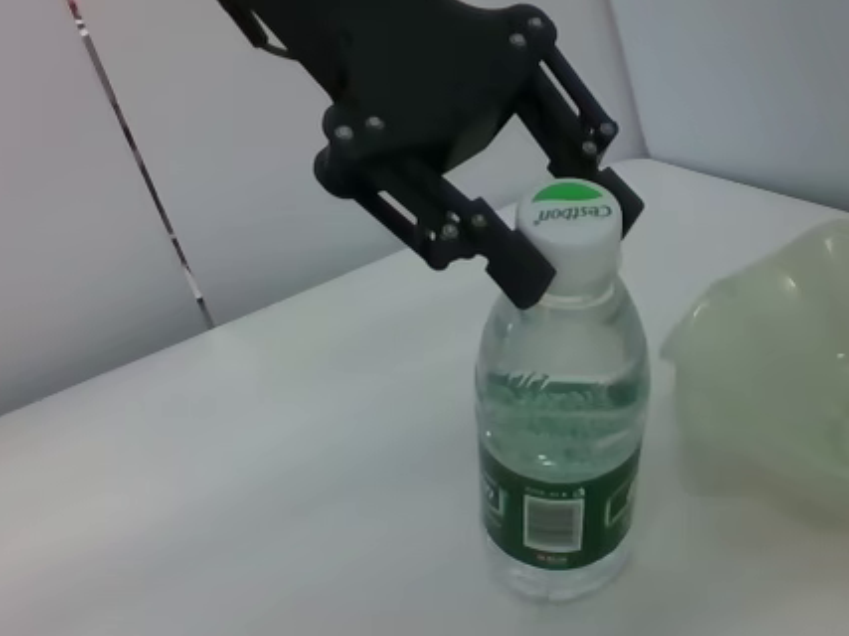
Reading the photo right to left like a line of Arabic text, do you come to the bottle near (563, 364) after or before the photo's centre?
Answer: before
Would the bottle near (563, 364) mostly fit inside a crop of the image's right half?
Answer: yes
